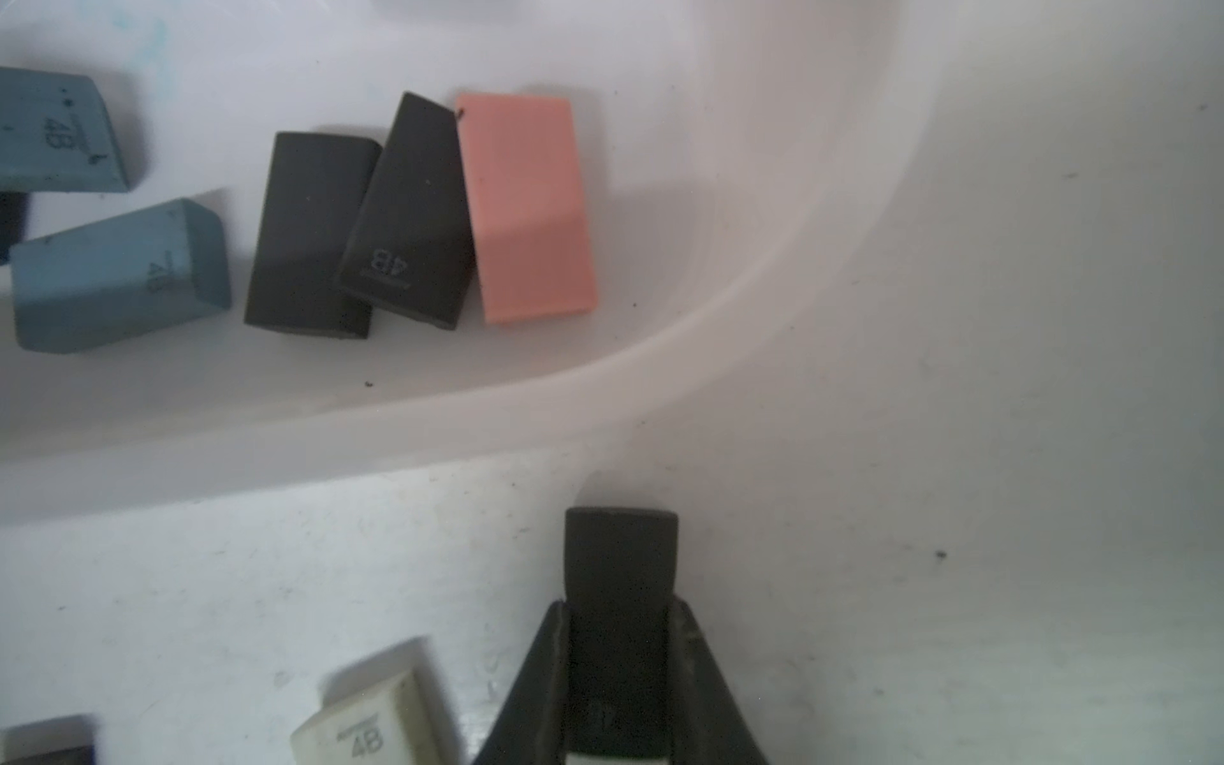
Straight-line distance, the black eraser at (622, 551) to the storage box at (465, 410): 0.050 m.
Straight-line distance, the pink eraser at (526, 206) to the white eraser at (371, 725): 0.109 m.
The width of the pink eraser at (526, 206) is 0.025 m.
